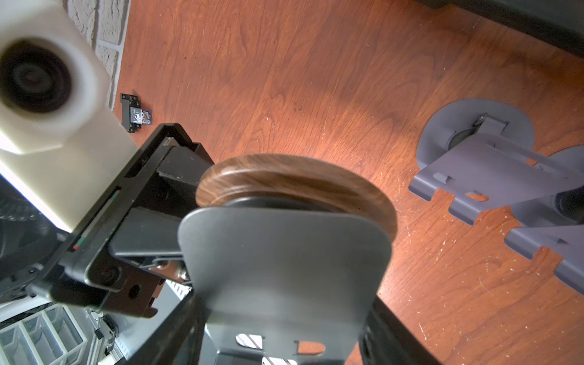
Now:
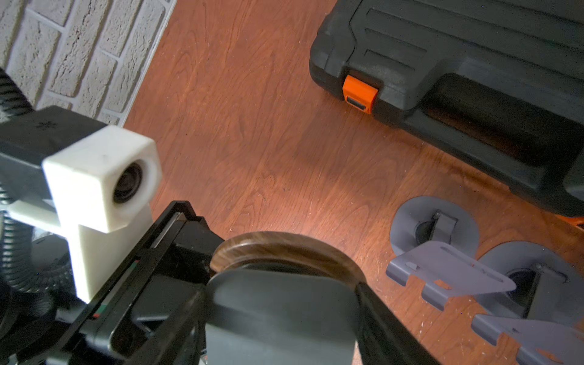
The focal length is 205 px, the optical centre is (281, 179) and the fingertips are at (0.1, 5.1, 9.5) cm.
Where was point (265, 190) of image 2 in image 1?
[273, 113]
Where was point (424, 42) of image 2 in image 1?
out of view
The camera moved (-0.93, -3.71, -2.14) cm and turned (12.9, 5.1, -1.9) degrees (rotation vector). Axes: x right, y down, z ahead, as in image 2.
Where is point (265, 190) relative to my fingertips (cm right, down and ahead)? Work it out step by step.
In image 1: (273, 113)
Lens distortion: small, but non-square pixels can throw off triangulation
Estimated depth ≈ 31.8 cm
Right of the camera ≈ -2.6 cm
Down from the camera ≈ 1.6 cm
From the fingertips = (right, down, depth) − fingertips = (-2.6, 1.6, 31.8) − (0.1, 5.1, 9.5) = (-2.7, -3.5, 22.3) cm
Between the fingers? no
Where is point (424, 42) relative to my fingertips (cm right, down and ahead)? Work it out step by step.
In image 1: out of view, so can't triangulate
Estimated depth ≈ 18.1 cm
Right of the camera ≈ 12.6 cm
Down from the camera ≈ -11.3 cm
From the fingertips = (right, down, depth) − fingertips = (12.6, -11.3, 18.1) − (0.1, 5.1, 9.5) = (12.5, -16.4, 8.6) cm
Between the fingers? no
